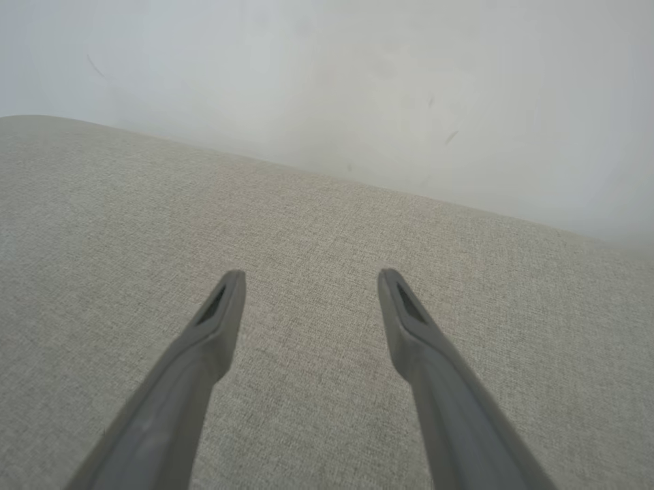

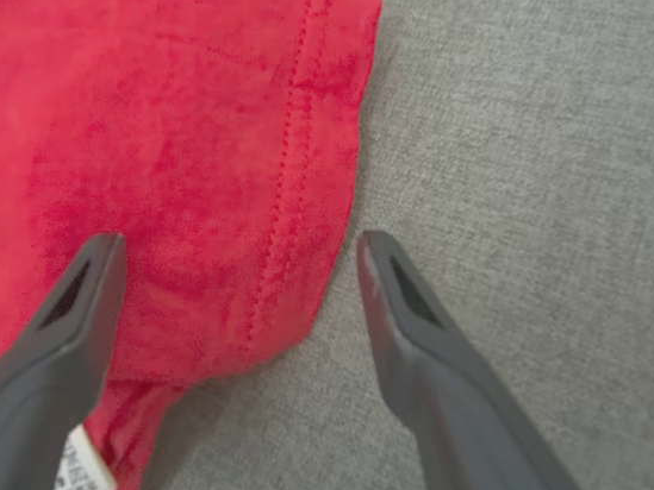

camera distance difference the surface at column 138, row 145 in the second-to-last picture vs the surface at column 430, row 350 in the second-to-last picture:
26 centimeters
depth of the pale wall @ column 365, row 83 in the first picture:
39 centimeters
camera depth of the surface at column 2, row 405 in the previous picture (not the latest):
13 centimeters
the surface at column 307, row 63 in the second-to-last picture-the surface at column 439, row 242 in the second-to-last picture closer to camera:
the surface at column 439, row 242 in the second-to-last picture
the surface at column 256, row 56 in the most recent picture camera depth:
12 centimeters
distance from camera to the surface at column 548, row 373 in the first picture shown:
15 centimeters
